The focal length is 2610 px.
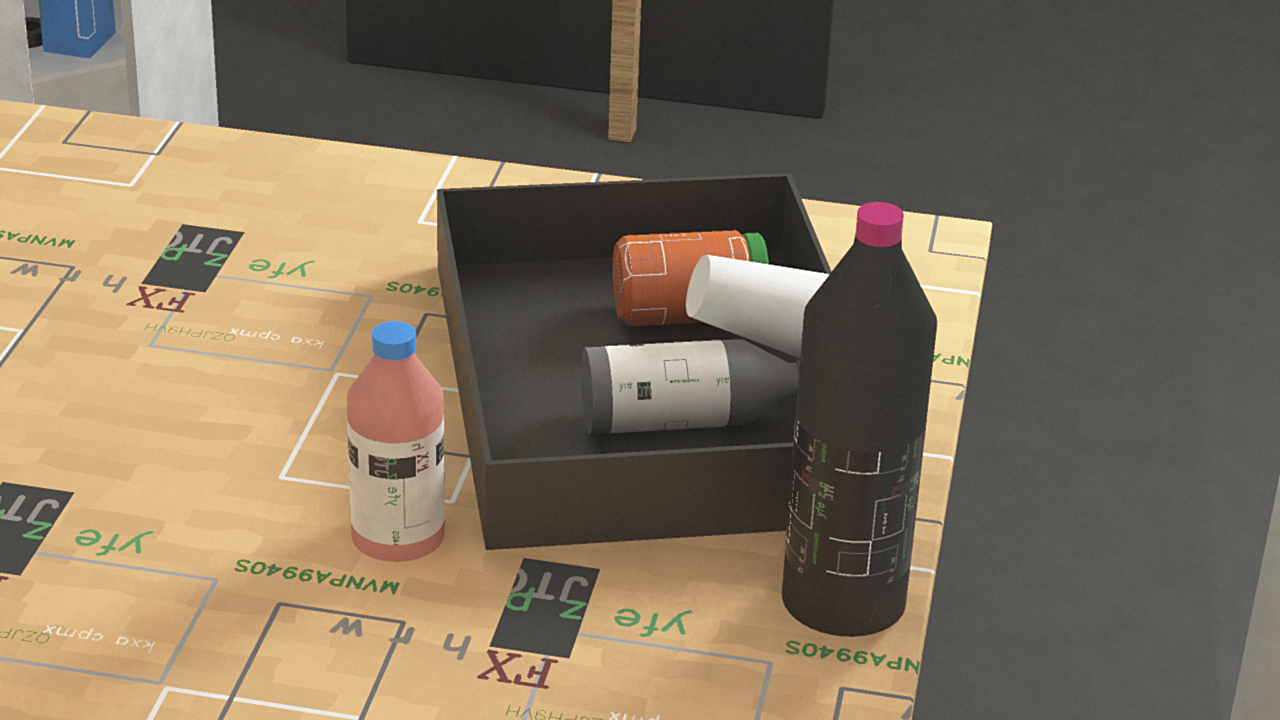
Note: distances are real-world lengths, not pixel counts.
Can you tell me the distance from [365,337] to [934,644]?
3.226 feet

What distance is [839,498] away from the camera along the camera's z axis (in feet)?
5.717

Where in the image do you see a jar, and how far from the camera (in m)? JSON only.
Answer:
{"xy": [669, 271], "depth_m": 2.085}

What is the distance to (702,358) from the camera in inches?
77.64

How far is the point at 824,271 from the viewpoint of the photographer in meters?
2.077

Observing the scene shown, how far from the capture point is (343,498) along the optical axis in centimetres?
192.0

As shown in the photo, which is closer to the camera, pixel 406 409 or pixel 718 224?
pixel 406 409

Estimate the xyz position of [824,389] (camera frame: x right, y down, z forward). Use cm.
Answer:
(12.1, 1.9, 170.6)

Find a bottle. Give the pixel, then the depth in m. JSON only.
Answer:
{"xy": [681, 385], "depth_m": 1.963}

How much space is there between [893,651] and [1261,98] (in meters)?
2.422

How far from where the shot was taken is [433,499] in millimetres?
1845

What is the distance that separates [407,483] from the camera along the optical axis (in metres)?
1.822

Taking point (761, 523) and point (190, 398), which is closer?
point (761, 523)

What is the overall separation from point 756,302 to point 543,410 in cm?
18.8

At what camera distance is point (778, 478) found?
1878mm

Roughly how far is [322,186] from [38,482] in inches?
19.21

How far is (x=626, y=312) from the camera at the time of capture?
6.877ft

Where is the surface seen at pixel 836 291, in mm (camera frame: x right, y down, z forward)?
(127, -44, 1687)

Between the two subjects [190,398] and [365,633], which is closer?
[365,633]
